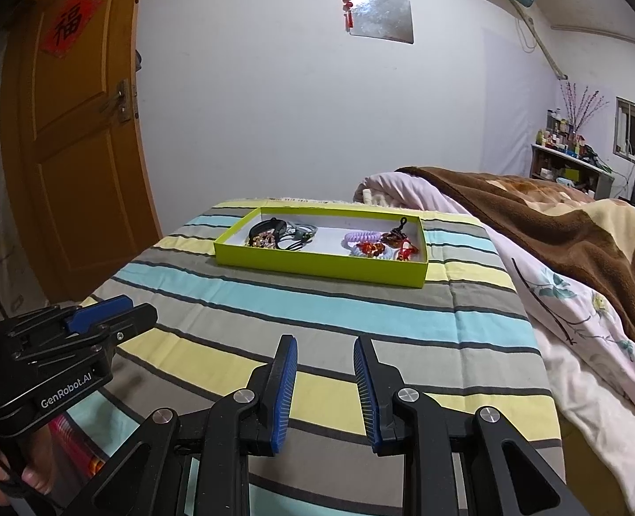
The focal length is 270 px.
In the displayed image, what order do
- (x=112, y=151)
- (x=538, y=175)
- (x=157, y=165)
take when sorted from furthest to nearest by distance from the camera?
(x=538, y=175), (x=157, y=165), (x=112, y=151)

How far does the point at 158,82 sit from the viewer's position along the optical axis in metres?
0.977

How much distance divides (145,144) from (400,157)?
141.8 cm

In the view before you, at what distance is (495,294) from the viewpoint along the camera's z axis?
275mm

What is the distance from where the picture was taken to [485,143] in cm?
154.1

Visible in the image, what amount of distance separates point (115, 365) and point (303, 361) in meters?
0.196

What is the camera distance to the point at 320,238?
423mm

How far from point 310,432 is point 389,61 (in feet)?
5.372

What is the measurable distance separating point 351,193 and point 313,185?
22.9 centimetres

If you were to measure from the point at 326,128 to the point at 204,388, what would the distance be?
138.3 cm

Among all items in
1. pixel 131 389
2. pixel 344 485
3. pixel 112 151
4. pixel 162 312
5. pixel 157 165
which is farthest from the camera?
pixel 157 165

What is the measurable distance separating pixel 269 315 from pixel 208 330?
0.218ft

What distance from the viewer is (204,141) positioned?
3.955 feet

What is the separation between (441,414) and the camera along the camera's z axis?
0.207 feet

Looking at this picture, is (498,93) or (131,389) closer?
(131,389)

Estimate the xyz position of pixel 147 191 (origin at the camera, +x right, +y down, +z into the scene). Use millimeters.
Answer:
(-697, -285, 940)

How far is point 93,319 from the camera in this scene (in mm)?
142

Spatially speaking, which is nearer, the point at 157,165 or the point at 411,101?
the point at 157,165

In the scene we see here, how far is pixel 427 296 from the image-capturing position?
0.288 m

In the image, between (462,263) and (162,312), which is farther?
(462,263)

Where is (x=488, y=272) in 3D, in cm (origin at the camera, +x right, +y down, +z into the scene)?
(23.1, 1.6, 31.6)

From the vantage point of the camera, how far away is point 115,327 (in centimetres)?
12.9

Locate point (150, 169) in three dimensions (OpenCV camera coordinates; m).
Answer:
(-0.876, -0.479, 1.191)
